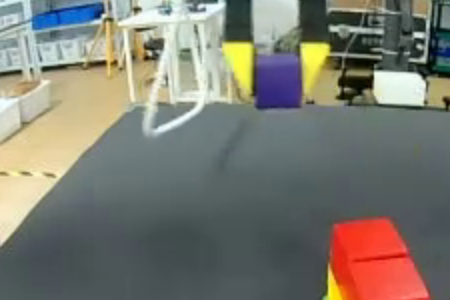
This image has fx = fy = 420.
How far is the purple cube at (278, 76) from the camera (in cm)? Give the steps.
True span ≈ 3.3 cm
Edges: (278, 55), (278, 107)
Apparent span = 107 − 55 = 52 px
Depth = focal length × true span / apparent span = 420 × 3.3 / 52 = 26.7 cm
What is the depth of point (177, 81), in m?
2.93
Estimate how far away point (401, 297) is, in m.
0.17
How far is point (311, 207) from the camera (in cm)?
44.4
